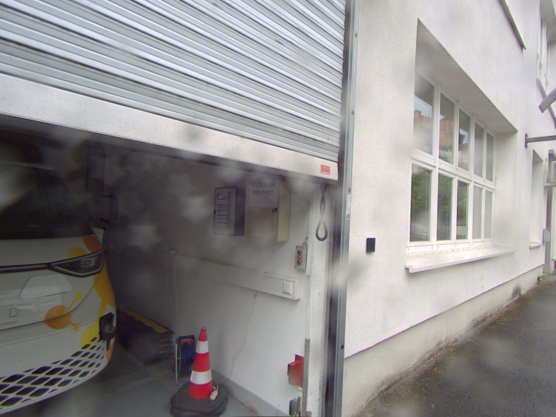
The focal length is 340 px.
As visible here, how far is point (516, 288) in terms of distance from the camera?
7239 millimetres

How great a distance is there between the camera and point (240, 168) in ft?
5.19

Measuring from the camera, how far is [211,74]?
1.40m

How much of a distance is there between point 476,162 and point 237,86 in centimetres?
623

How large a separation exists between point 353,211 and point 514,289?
648 cm

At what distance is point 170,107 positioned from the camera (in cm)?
122

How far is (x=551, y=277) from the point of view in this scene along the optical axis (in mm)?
9770

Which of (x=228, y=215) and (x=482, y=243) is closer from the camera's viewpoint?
(x=228, y=215)

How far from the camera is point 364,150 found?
2469 mm

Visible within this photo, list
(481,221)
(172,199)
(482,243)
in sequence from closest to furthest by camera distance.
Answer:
(172,199)
(482,243)
(481,221)

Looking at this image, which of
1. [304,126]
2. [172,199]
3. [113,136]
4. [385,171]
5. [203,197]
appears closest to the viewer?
[113,136]

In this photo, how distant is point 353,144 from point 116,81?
1675mm

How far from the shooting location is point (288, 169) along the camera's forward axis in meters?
1.76

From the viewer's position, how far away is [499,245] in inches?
257

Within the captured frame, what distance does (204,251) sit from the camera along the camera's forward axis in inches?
121

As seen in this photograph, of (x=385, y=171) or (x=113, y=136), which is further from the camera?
(x=385, y=171)

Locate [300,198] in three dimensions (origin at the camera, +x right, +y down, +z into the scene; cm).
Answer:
(16, -6, 238)

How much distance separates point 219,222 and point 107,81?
1.89 metres

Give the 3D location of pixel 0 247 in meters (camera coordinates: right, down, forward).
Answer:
(-1.77, 0.24, 2.16)

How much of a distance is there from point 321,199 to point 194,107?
3.79 feet

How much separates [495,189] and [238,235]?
6010 millimetres

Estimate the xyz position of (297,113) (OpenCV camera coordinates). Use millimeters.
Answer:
(103, -495, 1855)
